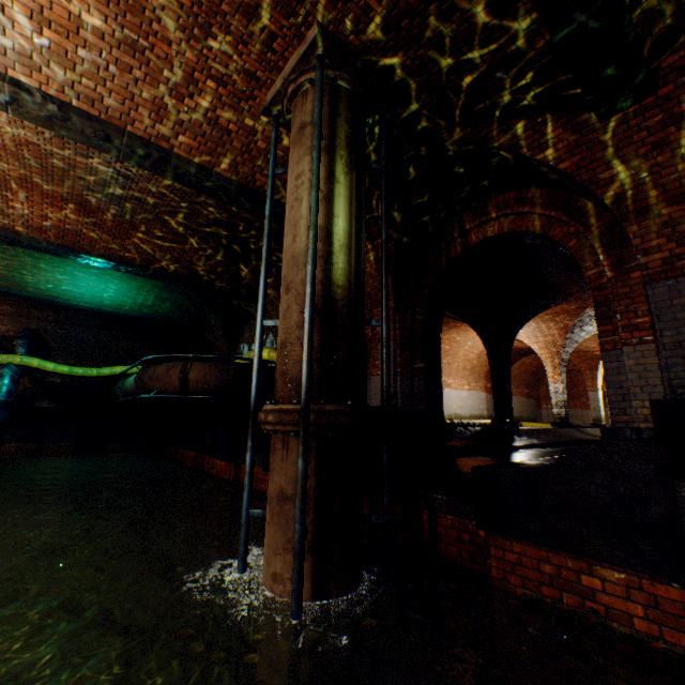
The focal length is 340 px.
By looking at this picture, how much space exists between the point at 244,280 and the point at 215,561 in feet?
25.5

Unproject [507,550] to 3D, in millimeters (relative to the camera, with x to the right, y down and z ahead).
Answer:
(1696, 2136, 3514)

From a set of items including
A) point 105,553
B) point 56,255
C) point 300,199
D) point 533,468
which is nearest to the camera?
point 533,468

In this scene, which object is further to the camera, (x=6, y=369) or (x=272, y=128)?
(x=6, y=369)

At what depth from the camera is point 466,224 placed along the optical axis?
705 cm

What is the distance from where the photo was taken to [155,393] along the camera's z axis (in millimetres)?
9227

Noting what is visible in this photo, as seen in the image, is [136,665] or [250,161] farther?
[136,665]

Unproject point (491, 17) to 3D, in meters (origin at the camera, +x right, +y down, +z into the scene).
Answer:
(1.56, -3.38, 3.57)

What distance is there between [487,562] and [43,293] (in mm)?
14956

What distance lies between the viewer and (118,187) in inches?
264

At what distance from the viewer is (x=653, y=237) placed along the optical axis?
15.0 ft

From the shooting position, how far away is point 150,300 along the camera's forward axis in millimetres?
12969

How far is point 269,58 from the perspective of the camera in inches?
168

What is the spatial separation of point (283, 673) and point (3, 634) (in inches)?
459

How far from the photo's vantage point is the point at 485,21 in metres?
3.62

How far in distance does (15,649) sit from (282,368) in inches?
458

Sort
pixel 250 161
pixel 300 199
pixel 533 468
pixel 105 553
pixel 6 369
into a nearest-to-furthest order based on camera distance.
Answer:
pixel 533 468, pixel 300 199, pixel 250 161, pixel 6 369, pixel 105 553

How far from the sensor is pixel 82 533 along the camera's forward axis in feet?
44.4

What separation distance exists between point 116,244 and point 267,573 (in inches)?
339

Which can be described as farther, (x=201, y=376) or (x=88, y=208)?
(x=201, y=376)

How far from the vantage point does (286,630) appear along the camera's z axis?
119 inches

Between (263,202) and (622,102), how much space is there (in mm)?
5356

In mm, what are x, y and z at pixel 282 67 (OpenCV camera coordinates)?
(-772, -3507, 4375)
